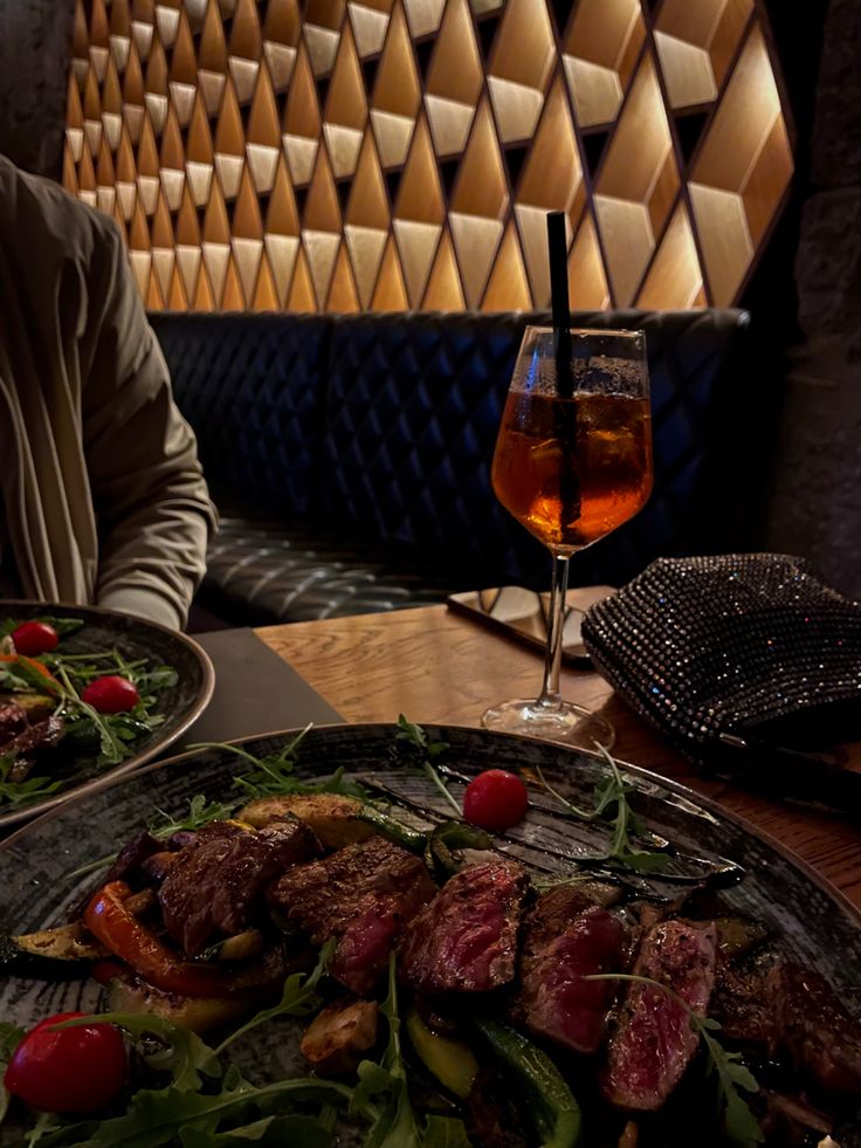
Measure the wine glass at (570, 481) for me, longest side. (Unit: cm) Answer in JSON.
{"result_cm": 21.4}
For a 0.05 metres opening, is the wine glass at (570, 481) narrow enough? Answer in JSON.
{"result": false}
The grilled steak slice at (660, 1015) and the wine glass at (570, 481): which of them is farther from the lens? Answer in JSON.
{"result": "wine glass"}
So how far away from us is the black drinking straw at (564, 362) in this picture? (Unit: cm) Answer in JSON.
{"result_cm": 63.5}
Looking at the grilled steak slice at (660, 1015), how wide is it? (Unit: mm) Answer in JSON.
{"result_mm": 26}
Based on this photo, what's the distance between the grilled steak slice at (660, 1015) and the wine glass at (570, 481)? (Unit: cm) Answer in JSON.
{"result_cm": 30.2}
